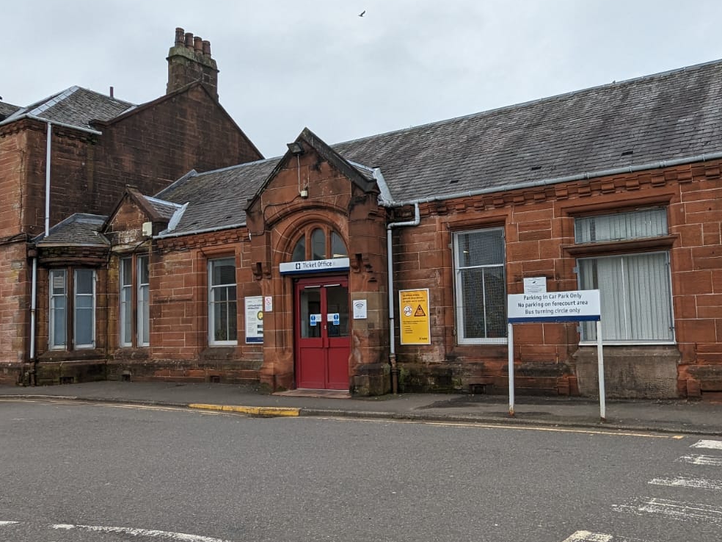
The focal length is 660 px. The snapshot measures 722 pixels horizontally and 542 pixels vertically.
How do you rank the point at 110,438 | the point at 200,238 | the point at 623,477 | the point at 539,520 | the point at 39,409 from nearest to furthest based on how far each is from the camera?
the point at 539,520 → the point at 623,477 → the point at 110,438 → the point at 39,409 → the point at 200,238

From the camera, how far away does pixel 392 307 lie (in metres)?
14.8

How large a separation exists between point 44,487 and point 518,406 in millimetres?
7433

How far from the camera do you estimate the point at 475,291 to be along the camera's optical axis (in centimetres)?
1411

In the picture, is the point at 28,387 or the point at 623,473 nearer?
the point at 623,473

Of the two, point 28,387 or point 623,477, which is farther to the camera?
point 28,387

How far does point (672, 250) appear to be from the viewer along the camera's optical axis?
459 inches

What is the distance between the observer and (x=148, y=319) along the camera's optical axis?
828 inches

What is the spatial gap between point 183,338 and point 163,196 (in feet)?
21.4

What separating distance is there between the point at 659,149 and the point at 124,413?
11.4 m

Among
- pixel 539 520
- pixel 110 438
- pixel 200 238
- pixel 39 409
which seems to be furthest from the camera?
pixel 200 238

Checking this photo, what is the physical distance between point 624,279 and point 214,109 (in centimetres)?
1939

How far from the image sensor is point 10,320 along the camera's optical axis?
21471 mm

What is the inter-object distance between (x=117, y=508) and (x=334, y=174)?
10.1m

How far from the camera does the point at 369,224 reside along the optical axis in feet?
47.4

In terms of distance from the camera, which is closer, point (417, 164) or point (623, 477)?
point (623, 477)

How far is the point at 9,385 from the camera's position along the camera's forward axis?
21096mm

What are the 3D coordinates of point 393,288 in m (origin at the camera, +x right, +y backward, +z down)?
(0.76, -14.93, 0.40)

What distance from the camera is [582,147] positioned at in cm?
1361

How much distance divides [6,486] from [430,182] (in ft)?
34.8

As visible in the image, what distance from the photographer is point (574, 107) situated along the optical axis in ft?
51.3

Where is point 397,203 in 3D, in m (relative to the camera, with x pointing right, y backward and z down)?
(0.85, -15.04, -1.52)

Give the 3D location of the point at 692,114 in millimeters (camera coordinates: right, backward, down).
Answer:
(6675, -12827, -3159)
